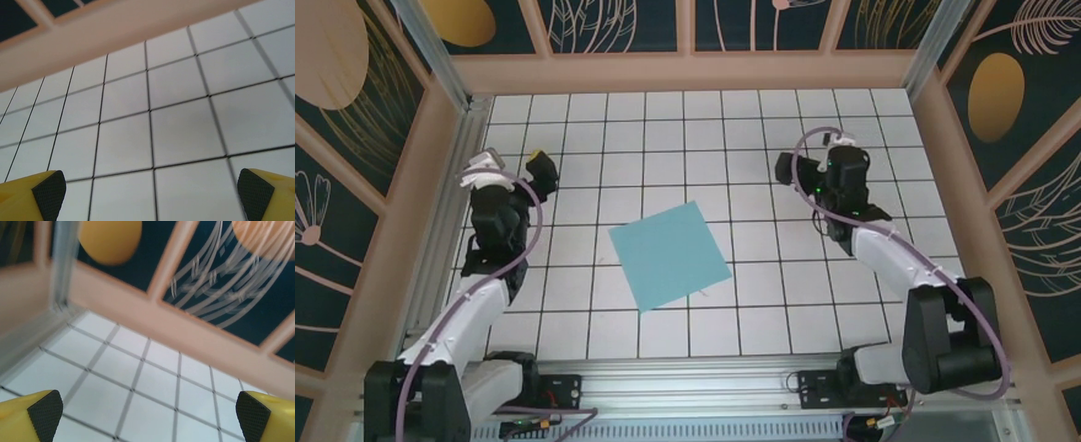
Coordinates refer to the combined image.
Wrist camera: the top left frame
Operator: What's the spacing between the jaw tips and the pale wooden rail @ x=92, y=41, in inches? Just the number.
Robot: 16.9
